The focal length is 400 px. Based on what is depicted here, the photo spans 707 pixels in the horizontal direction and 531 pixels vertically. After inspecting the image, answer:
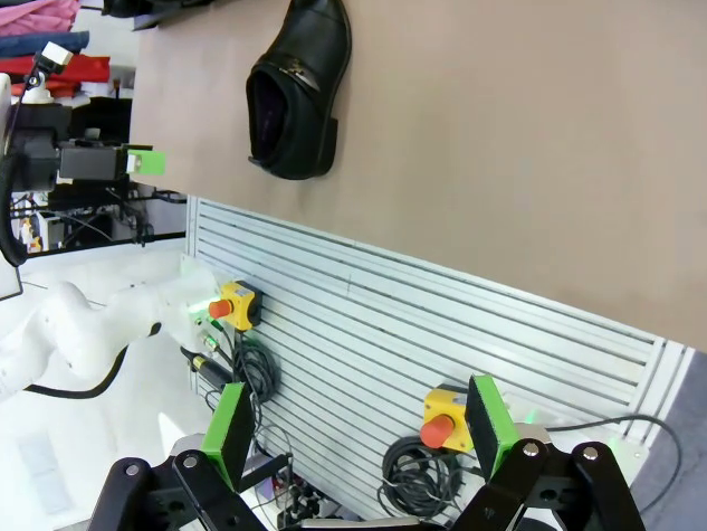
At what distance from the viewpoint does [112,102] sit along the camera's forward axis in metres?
1.675

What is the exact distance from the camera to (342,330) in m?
0.712

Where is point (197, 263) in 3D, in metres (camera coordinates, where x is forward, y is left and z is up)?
(0.962, 0.389, 0.006)

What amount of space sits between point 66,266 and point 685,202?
1.247 metres

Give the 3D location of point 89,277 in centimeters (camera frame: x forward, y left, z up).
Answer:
(96.3, 73.1, -3.2)

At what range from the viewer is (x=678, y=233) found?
10.77 inches

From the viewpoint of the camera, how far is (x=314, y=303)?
0.742 meters

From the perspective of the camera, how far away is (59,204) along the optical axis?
2175 millimetres

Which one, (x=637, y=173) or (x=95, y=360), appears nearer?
(x=637, y=173)

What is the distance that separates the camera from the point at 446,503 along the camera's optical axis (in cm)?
59.4

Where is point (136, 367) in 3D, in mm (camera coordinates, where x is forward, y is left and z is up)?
(1161, 702, -327)

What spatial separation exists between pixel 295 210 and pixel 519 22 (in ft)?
1.193

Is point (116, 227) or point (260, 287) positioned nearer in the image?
point (260, 287)

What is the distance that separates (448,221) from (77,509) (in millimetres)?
1431

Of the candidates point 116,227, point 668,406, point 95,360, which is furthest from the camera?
point 116,227

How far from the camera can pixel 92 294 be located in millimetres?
965

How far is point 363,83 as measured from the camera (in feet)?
1.464

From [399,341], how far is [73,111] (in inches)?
72.40

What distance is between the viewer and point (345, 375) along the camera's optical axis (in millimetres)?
724

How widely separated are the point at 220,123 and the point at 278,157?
0.251m

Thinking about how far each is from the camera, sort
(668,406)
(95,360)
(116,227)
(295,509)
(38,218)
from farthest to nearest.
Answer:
(116,227), (38,218), (295,509), (95,360), (668,406)

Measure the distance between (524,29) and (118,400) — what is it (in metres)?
1.395

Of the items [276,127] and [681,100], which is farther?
[276,127]
